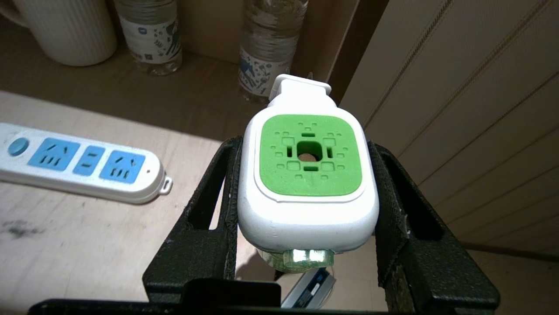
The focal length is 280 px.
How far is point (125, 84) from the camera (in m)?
0.388
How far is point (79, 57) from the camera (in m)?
0.373
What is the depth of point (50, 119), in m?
0.340
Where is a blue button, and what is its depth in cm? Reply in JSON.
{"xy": [18, 147], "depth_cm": 28.2}
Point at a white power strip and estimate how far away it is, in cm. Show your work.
Pixel: (49, 160)
Edges: (79, 193), (88, 139)
Apparent size = sqrt((88 - 79)^2 + (193 - 139)^2) = 55 px
Physical size: about 5.8 cm
Distance = focal length * physical size / apparent size = 280 * 5.8 / 55 = 29.5 cm
